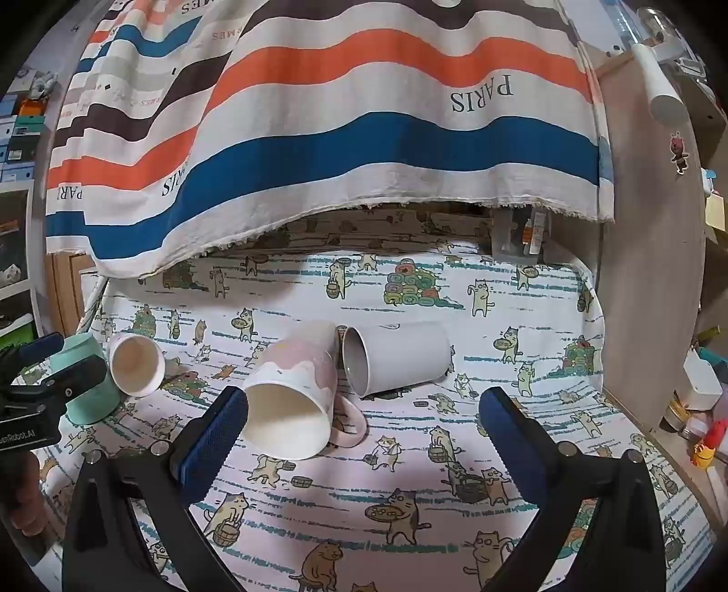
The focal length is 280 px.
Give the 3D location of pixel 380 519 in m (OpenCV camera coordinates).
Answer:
(0.011, 0.148, 0.154)

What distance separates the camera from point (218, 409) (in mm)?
83

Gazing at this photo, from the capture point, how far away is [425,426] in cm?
26.0

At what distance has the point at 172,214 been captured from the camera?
0.970 ft

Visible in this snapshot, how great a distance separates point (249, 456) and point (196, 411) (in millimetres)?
100

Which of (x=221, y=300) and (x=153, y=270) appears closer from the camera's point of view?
(x=153, y=270)

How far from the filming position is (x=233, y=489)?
168mm

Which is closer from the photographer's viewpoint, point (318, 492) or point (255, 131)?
point (318, 492)

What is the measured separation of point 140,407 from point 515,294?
51.6cm

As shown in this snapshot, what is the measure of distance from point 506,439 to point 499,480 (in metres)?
0.159

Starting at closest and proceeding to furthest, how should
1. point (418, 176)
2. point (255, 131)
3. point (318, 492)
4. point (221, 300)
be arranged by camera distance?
point (318, 492)
point (255, 131)
point (418, 176)
point (221, 300)

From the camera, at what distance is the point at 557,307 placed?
13.79 inches

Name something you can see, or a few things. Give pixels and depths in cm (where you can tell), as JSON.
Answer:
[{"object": "pink mug", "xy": [296, 395]}, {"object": "grey cup", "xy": [400, 360], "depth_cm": 29.4}, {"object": "wooden panel", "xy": [650, 273]}]

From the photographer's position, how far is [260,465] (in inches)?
7.84

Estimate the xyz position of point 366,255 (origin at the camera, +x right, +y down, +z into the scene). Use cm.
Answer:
(0.3, -6.9, 37.4)

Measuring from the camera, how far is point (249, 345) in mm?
406

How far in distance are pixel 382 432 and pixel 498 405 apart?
7.39 inches

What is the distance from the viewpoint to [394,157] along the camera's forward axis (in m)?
0.277
